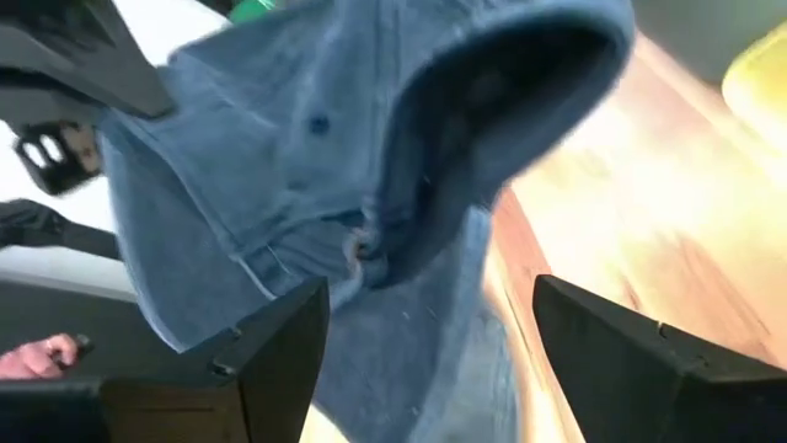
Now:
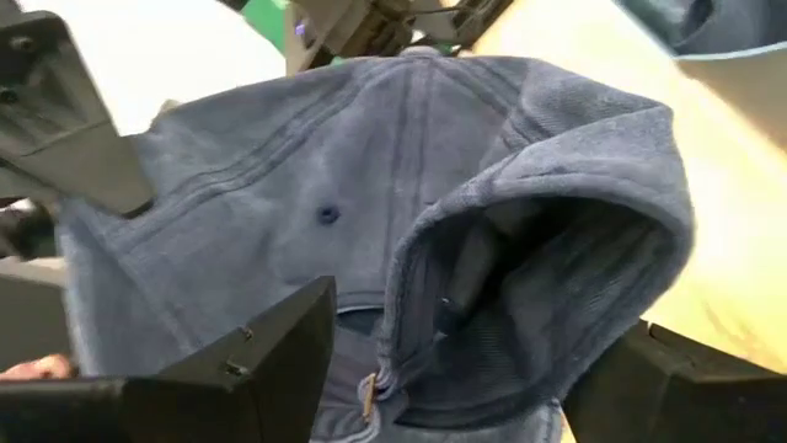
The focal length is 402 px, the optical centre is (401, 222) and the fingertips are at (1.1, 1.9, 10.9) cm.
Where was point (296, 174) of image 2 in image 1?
[294, 94]
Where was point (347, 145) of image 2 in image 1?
[333, 61]
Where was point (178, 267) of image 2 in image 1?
[199, 154]
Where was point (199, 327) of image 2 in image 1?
[218, 203]
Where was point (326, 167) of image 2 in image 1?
[316, 82]
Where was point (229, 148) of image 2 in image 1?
[238, 77]
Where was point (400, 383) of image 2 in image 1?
[382, 243]
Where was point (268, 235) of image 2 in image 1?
[273, 146]
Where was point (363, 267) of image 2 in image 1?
[353, 172]
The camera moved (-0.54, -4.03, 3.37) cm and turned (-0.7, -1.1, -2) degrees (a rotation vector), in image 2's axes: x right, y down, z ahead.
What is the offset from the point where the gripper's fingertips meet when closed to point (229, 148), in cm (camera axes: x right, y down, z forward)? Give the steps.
Match in image 1: (238, 77)
Lens distortion: small
With the camera's turn undone = (238, 77) rotated by (0.7, 1.1, 2) degrees = (251, 67)
Shift in y = 67 - 148 = -81 px
Pixels from centre = 67 - 222 = -155 px
Depth = (focal length * move down - pixels from centre * move ahead) / shift = (402 * (-4.03) - (-155) * 3.37) / (-81) = (-1620.06 - (-522.35)) / (-81) = -1097.71 / (-81) = 13.6 cm
Right of the camera = (x - centre x) * depth / focal length = (229 - 401) * 13.6 / 402 = -5.8 cm
Down from the camera = (y - centre y) * depth / focal length = (148 - 222) * 13.6 / 402 = -2.5 cm
From the fingertips = (right, down, depth) - fingertips = (-5.8, -2.5, 13.6) - (1.1, 1.9, 10.9) = (-6.9, -4.4, 2.7) cm
Between the fingers? no
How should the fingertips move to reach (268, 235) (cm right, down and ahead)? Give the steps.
Match in image 1: (273, 146)
Lens distortion: small
With the camera's turn undone = (273, 146) rotated by (0.7, 1.1, 2) degrees = (284, 137)
Shift in y = 137 - 235 = -98 px
Pixels from centre = 137 - 222 = -85 px
Depth = (focal length * move down - pixels from centre * move ahead) / shift = (402 * (-4.03) - (-85) * 3.37) / (-98) = (-1620.06 - (-286.45)) / (-98) = -1333.61 / (-98) = 13.6 cm
Right of the camera = (x - centre x) * depth / focal length = (268 - 401) * 13.6 / 402 = -4.5 cm
Down from the camera = (y - centre y) * depth / focal length = (235 - 222) * 13.6 / 402 = 0.4 cm
From the fingertips = (right, down, depth) - fingertips = (-4.5, 0.4, 13.6) - (1.1, 1.9, 10.9) = (-5.6, -1.5, 2.7) cm
Between the fingers? no
